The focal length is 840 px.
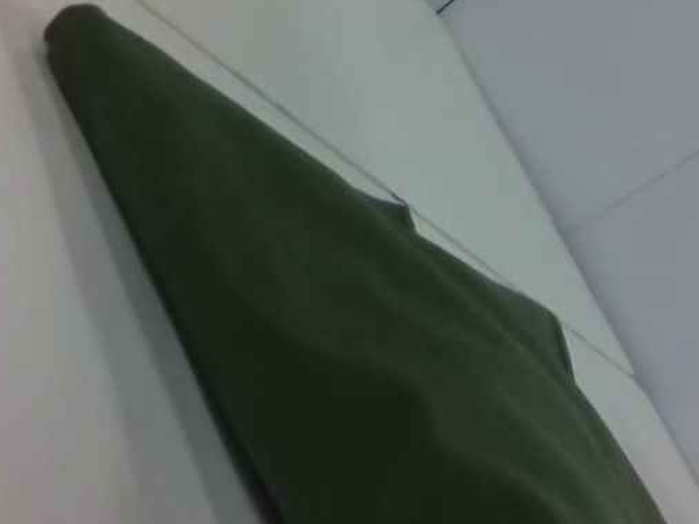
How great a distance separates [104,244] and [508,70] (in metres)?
0.929

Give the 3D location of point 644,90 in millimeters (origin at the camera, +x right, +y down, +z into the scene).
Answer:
(328, -191, 976)

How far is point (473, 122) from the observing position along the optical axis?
2.972 feet

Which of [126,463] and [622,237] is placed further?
[622,237]

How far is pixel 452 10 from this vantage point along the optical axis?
1.155 meters

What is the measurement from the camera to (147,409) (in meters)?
0.205

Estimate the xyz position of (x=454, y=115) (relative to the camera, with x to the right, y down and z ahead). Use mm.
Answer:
(100, -141, 826)

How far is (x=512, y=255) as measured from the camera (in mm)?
694

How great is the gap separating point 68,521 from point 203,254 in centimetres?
9.1

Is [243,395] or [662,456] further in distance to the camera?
[662,456]

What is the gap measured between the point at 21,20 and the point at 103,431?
14.3 cm

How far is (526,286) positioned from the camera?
0.669 metres

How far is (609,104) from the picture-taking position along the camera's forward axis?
0.995 metres

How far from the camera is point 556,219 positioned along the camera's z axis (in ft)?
3.253

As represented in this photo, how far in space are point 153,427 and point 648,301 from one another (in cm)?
78.7

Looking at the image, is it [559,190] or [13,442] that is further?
[559,190]

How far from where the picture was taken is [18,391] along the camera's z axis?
174 mm
